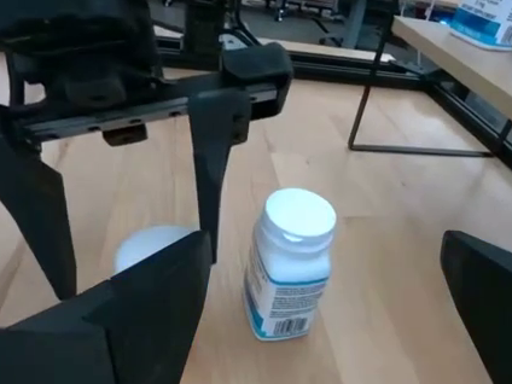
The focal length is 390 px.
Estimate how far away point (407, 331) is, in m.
0.254
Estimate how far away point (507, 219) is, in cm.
38.1
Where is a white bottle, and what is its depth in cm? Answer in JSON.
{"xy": [292, 262], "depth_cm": 20.0}
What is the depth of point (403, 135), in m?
0.490
